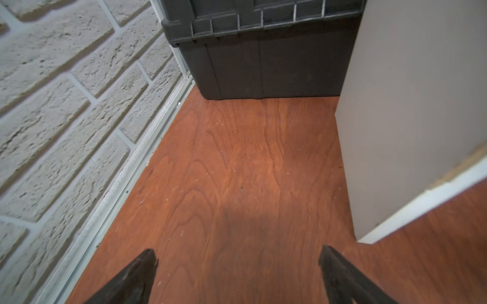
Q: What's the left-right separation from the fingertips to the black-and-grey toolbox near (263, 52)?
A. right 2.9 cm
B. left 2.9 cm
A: A
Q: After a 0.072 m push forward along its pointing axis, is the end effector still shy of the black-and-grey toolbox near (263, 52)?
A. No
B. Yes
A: B
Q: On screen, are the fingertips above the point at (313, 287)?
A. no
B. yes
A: B
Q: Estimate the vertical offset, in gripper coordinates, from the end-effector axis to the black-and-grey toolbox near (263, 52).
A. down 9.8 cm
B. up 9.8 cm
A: B
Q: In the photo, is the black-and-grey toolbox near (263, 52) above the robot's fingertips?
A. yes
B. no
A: A
